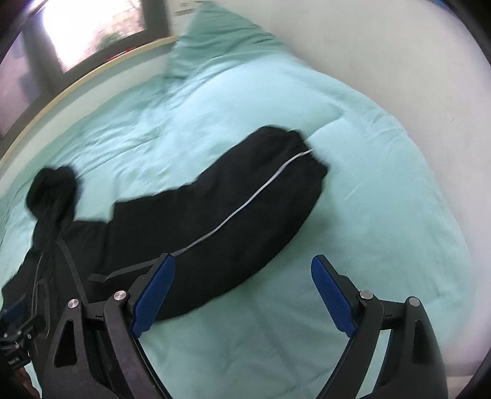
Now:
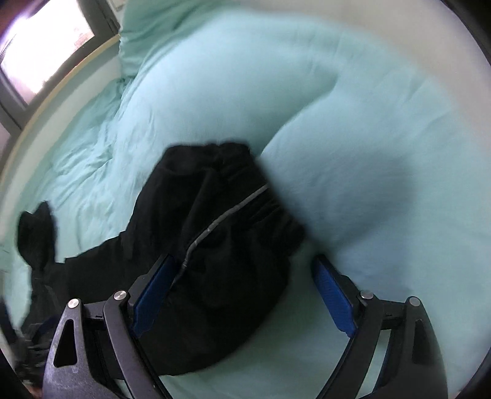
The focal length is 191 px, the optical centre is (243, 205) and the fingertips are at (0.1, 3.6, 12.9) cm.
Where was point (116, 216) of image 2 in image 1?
[173, 177]
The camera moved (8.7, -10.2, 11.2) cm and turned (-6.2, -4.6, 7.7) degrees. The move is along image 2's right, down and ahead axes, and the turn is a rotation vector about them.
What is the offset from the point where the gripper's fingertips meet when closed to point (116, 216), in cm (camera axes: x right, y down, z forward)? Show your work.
Match in image 1: (173, 177)
Lens distortion: too large to triangulate
Estimated depth ~ 27.1 cm
Right of the camera ~ -21.5 cm
Down from the camera ~ 1.9 cm
From the fingertips = (right, down, depth) - fingertips = (-21.5, 1.9, 27.1) - (0.1, 3.6, 12.9) = (-21.6, -1.7, 14.2) cm
Would the fingertips close on that exact spot? no
